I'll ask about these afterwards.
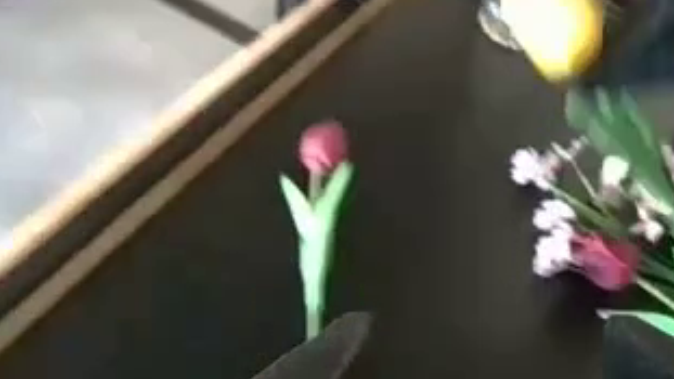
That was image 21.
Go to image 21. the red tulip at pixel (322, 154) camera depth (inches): 20
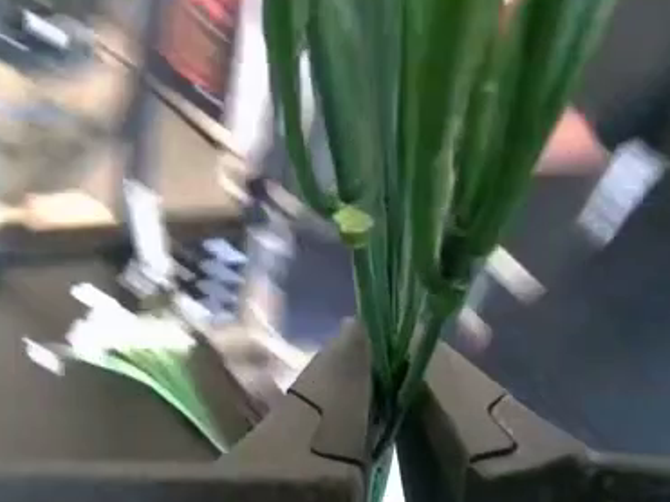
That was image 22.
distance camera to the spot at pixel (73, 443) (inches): 23
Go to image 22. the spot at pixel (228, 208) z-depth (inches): 44
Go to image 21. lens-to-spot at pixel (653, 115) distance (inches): 24
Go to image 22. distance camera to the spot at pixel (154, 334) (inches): 30
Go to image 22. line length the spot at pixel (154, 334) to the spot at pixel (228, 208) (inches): 16
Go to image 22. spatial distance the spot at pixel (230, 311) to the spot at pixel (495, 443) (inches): 42
